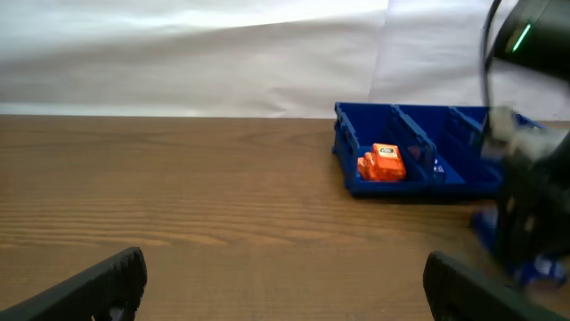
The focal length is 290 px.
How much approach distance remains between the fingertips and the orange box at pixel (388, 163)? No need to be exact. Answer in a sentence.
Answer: The approach-axis offset between the TCP and the orange box at pixel (388, 163) is 0.29 m.
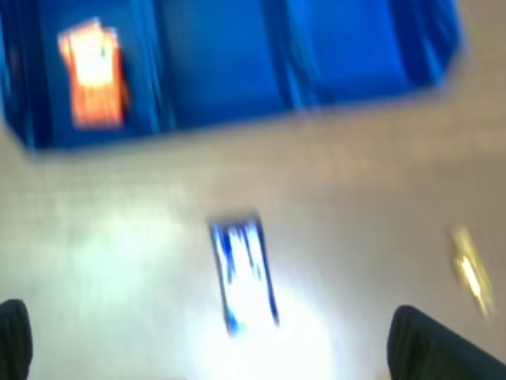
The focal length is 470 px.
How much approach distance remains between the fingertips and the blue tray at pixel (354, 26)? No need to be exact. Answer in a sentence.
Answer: The approach-axis offset between the TCP and the blue tray at pixel (354, 26) is 0.32 m.
